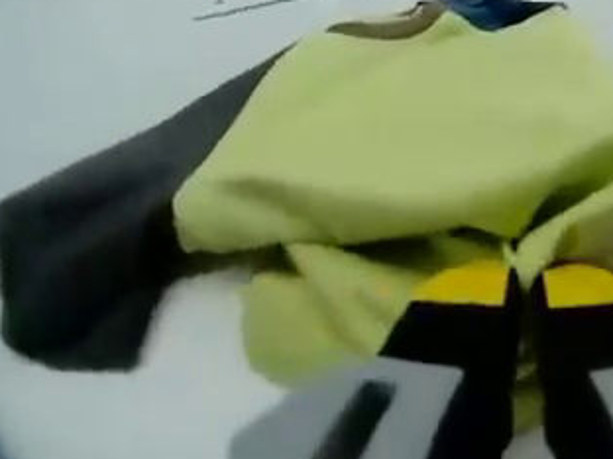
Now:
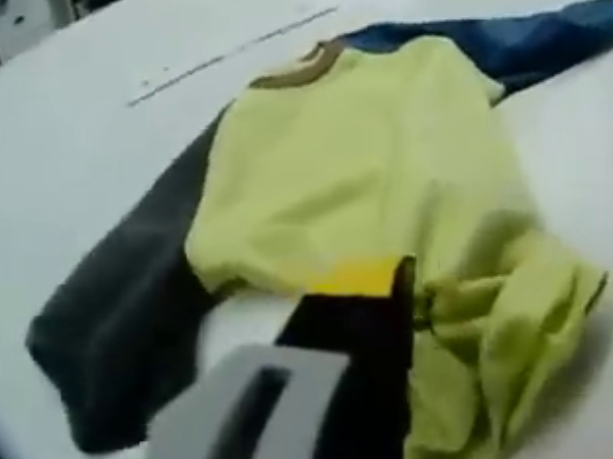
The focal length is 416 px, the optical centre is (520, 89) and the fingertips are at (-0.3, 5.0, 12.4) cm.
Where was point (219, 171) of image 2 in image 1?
[256, 113]
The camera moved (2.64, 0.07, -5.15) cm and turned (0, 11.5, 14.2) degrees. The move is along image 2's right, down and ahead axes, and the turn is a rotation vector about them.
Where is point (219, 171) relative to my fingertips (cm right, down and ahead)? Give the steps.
In image 1: (256, 113)
Lens distortion: too large to triangulate
Depth by eye ≈ 22.3 cm
Right of the camera ≈ -20.4 cm
Down from the camera ≈ 5.6 cm
Offset = (right, down, depth) - fingertips = (-20.4, 5.6, 22.3) - (-0.3, 5.0, 12.4) = (-20.1, 0.6, 9.9) cm
Is that point where the fingertips would close? no
